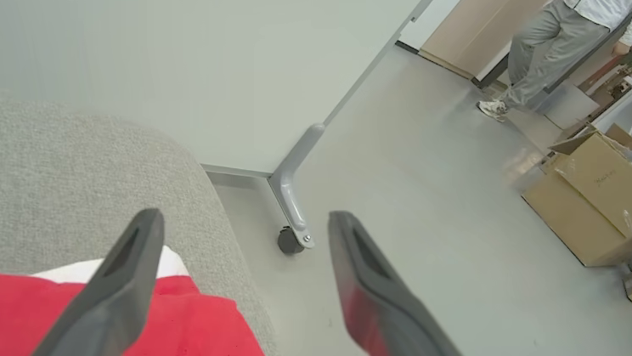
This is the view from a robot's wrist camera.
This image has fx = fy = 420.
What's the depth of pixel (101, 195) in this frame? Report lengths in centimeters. 28.5 cm
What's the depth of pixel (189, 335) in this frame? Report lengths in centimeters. 18.6 cm
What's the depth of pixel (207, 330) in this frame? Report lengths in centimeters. 19.4 cm
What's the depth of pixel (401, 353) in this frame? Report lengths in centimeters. 7.6 cm
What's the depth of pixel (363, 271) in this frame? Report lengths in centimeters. 9.2 cm
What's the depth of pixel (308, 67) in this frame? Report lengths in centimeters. 76.1 cm
